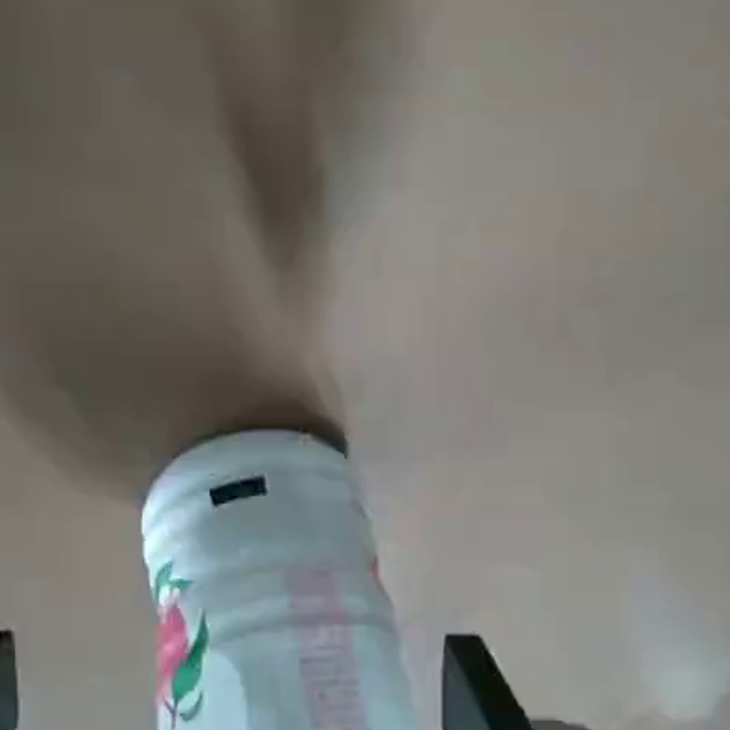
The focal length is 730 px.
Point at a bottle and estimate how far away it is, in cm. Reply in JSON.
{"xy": [281, 659], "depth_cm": 15.8}
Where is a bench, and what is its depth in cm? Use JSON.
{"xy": [644, 382], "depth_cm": 21.3}
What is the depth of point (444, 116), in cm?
13.2
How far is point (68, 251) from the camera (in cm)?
14.2
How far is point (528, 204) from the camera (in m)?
0.152
